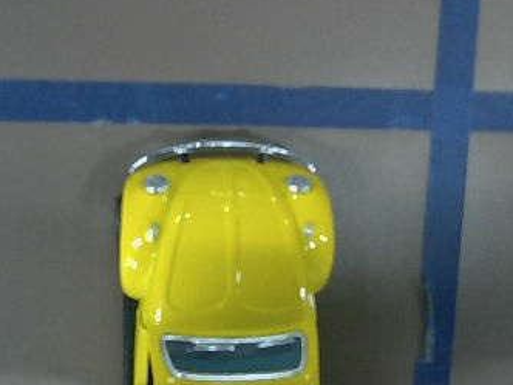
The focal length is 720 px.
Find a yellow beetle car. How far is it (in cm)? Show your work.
Location: (227, 232)
Edges: (135, 349), (317, 349)
Apparent span = 317 - 135 = 182 px
True span ~ 3.8 cm
Distance from the camera = focal length * true span / apparent span = 720 * 3.8 / 182 = 15.0 cm
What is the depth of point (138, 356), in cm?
15.2
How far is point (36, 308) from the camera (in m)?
0.172
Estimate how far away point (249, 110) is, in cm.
16.9
